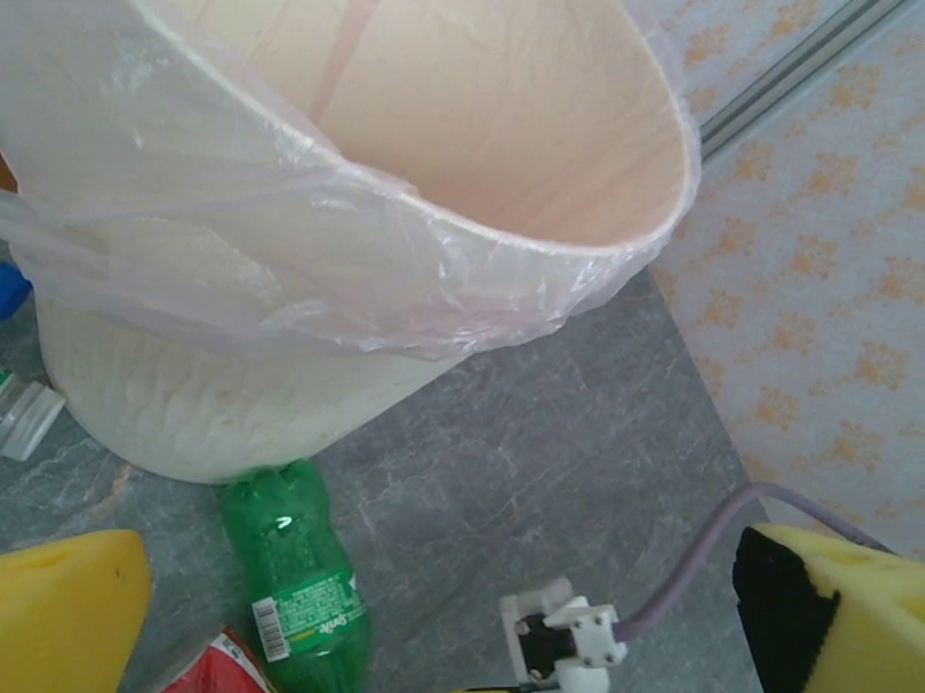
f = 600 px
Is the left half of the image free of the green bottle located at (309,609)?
No.
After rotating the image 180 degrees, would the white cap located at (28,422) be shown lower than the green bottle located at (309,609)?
Yes.
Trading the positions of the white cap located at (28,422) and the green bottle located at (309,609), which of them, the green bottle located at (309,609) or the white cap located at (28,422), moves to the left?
The green bottle.
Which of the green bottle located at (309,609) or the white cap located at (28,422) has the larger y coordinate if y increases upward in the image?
The white cap.
